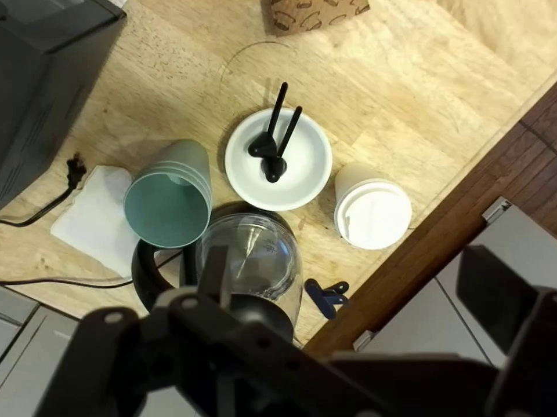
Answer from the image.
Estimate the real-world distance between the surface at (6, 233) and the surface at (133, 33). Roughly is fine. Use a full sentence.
distance from the surface at (6, 233) to the surface at (133, 33) is roughly 14 in
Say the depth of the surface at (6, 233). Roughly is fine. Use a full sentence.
The distance between the lens and the surface at (6, 233) is 25 in.
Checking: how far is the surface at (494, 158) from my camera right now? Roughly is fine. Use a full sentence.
Relative to the camera, the surface at (494, 158) sits at a depth of 66 in.
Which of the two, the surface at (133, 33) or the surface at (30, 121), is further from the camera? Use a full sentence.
As for the surface at (133, 33) and the surface at (30, 121), the farther away is the surface at (133, 33).
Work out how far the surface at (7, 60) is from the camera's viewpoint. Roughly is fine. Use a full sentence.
The camera depth at the surface at (7, 60) is 13 in.
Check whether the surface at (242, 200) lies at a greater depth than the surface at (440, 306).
nope
